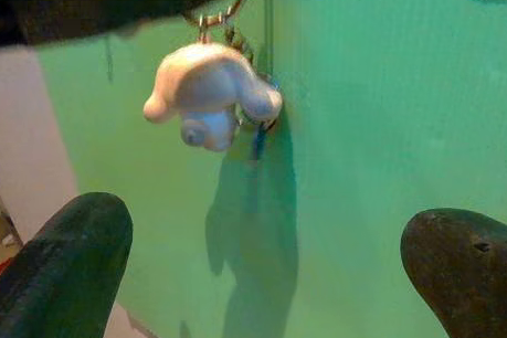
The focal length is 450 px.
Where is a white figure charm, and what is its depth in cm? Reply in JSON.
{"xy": [207, 78], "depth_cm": 13.9}
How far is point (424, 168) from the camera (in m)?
0.144
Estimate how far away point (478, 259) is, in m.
0.077
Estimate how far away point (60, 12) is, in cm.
8.6
